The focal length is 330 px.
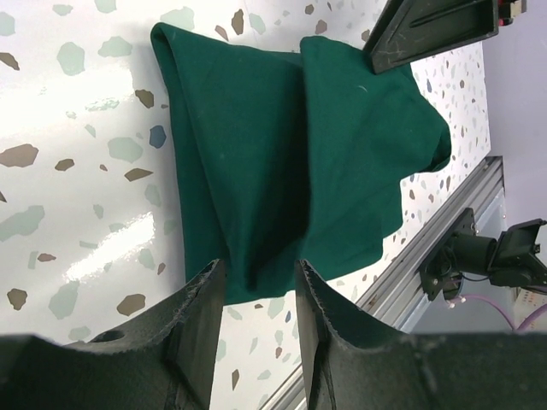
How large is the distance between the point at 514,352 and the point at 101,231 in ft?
0.743

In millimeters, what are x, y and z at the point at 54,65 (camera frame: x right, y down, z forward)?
(-129, -82, 188)

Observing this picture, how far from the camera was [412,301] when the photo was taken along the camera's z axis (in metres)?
0.504

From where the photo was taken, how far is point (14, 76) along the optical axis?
0.177 meters

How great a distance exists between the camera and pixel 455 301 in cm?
60.4

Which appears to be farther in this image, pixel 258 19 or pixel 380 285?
pixel 380 285

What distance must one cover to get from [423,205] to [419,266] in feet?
0.309

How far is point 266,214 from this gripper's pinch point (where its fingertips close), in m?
0.072

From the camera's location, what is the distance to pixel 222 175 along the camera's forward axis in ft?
0.655

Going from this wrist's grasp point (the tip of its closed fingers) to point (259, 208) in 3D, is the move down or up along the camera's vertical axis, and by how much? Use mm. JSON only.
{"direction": "up", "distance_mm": 24}

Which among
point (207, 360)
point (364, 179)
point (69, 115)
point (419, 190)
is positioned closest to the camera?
point (207, 360)

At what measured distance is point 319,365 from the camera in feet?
0.236

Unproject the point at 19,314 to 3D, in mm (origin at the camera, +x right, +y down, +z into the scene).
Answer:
(-148, 61, 187)

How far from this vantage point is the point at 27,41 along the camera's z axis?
0.590 feet

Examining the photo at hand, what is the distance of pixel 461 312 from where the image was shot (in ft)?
2.102

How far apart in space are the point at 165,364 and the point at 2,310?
18.0 centimetres

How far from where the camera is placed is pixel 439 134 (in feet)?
1.025

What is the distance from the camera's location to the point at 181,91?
0.678 feet

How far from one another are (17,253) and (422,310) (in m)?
0.522

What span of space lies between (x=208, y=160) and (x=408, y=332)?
1.436ft

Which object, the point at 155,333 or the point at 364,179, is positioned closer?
the point at 155,333

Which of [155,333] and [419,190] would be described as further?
[419,190]

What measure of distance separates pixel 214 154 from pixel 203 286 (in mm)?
107

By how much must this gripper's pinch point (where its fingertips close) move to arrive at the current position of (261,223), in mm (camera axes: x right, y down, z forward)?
(-3, -14, 67)

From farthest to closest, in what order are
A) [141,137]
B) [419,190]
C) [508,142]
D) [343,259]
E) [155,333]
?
[508,142] > [419,190] > [343,259] > [141,137] > [155,333]

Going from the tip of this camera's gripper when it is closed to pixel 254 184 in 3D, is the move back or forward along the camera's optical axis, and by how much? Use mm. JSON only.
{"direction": "forward", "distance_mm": 61}

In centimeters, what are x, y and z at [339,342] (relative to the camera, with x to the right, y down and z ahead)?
(1.1, 2.5, 6.1)
